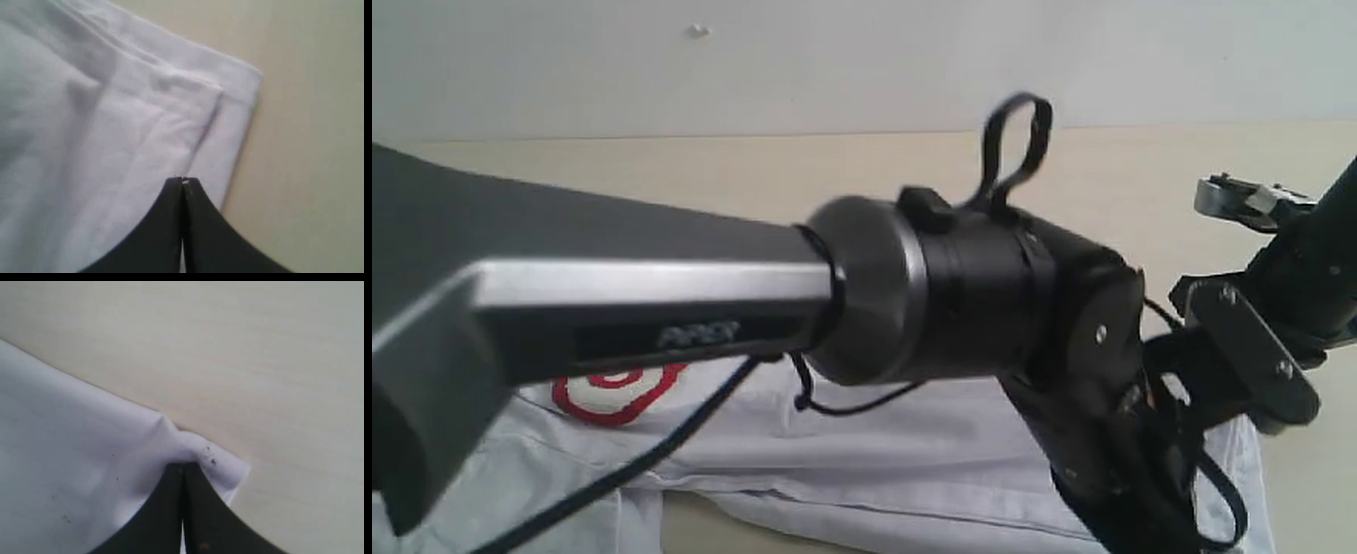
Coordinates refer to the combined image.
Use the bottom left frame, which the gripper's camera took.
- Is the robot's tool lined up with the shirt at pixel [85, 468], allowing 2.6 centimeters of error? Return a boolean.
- false
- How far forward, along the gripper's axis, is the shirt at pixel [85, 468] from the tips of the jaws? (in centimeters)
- 1.5 centimeters
